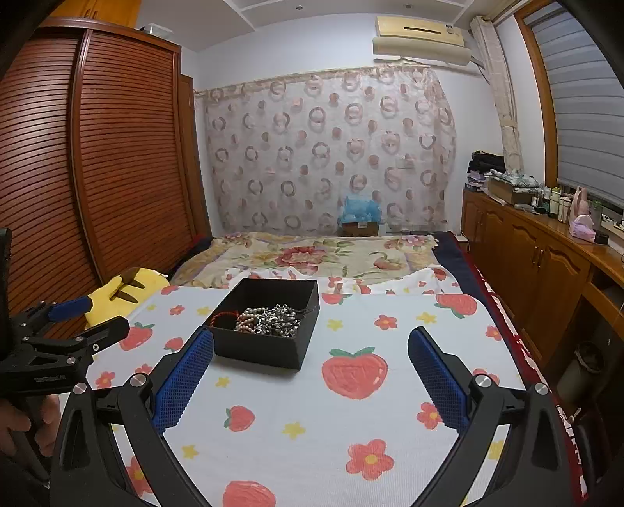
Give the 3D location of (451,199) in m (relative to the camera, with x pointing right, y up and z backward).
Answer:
(1.286, 0.591, -1.886)

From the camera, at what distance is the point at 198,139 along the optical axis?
198.2cm

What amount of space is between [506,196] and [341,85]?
1.58 metres

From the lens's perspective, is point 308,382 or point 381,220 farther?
point 381,220

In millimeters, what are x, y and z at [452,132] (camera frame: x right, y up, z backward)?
(1234, 1140, -1601)

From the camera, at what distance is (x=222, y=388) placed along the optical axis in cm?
25.3

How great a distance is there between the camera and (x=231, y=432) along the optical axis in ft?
0.65

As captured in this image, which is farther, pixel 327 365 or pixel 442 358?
pixel 327 365

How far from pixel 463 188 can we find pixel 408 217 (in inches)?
25.06

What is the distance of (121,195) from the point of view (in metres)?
0.79

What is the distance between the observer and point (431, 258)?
112.7 cm

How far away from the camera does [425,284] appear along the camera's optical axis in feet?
2.79

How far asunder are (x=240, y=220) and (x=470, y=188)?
7.324 feet

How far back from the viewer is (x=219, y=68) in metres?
1.69

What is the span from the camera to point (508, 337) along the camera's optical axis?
0.56m

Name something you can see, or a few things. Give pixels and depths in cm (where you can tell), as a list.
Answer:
- box [261, 347]: 27.1 cm
- slatted wardrobe [117, 176]: 74.4 cm
- red cord [222, 316]

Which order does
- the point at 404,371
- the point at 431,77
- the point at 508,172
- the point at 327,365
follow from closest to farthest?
the point at 404,371 → the point at 327,365 → the point at 508,172 → the point at 431,77

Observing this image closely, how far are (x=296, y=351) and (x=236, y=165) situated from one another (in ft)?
7.27
